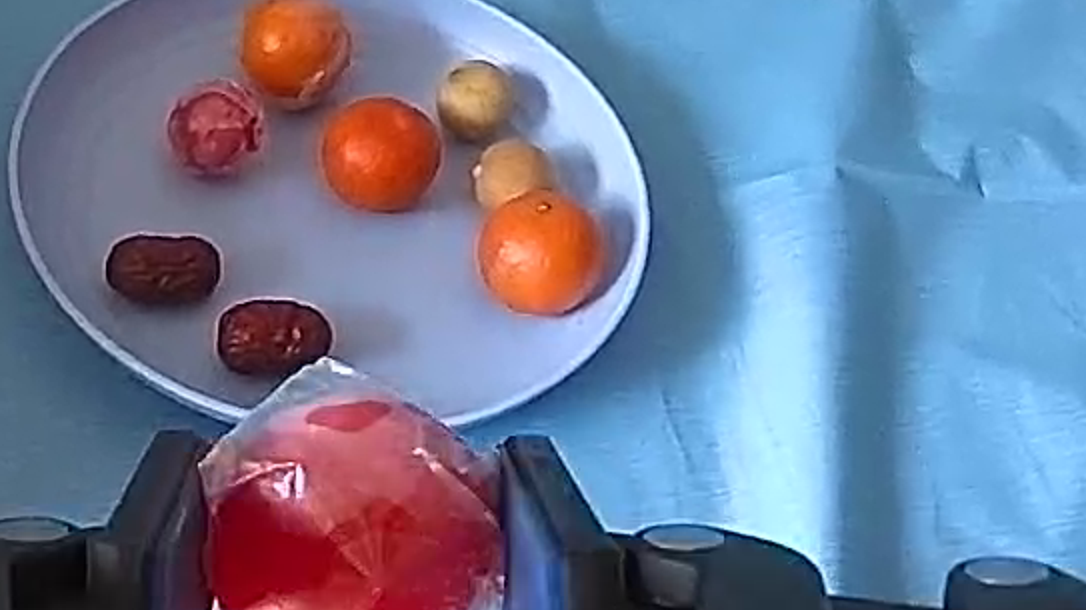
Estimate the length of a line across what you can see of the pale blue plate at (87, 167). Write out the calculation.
Actual span ≈ 20.2 cm
Opposite edges: (9, 179), (647, 201)
Span in the image = √((647 - 9)² + (201 - 179)²) = 638 px
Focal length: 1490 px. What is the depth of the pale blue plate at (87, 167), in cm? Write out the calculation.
Distance = focal length × actual span / span in the image = 1490 × 20.2 / 638 = 47.2 cm
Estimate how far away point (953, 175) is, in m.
0.525
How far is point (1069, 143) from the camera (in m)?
0.550
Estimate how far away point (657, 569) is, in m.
0.104
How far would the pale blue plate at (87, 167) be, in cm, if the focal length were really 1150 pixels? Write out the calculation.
Distance = focal length × actual span / span in the image = 1150 × 20.2 / 638 = 36.4 cm
